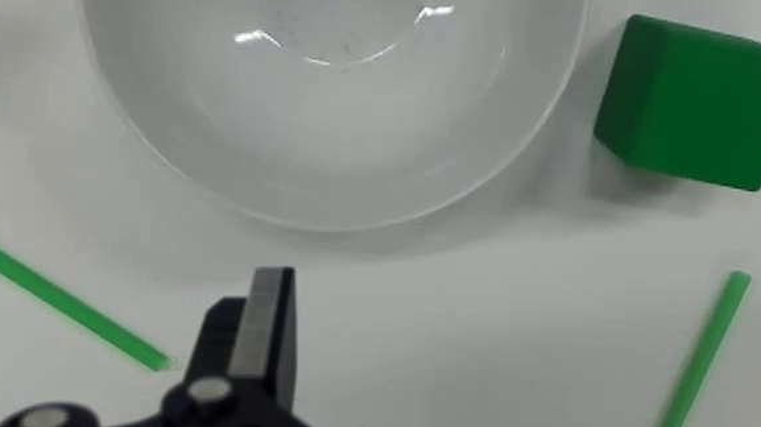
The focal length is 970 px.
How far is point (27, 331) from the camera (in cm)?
40.0
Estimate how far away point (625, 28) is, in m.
0.364
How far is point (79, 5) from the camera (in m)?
0.288
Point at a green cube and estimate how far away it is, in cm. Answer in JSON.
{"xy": [703, 87], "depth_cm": 32.2}
